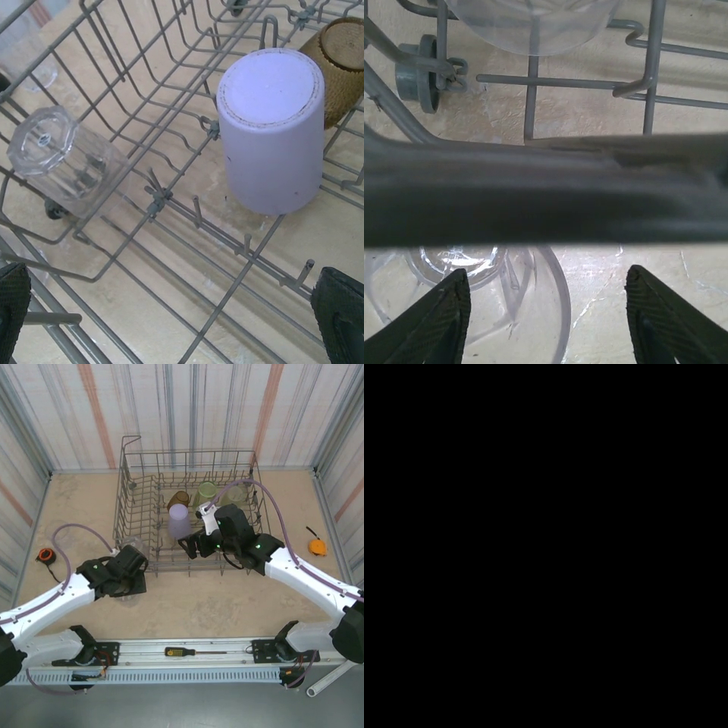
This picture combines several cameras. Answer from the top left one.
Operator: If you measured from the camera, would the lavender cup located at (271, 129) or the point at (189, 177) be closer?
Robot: The lavender cup located at (271, 129)
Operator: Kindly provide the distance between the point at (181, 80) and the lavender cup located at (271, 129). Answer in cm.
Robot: 29.0 cm
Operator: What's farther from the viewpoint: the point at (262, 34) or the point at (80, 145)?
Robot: The point at (262, 34)
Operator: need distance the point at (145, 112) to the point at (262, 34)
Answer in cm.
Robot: 18.3 cm
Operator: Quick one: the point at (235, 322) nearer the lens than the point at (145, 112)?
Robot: Yes
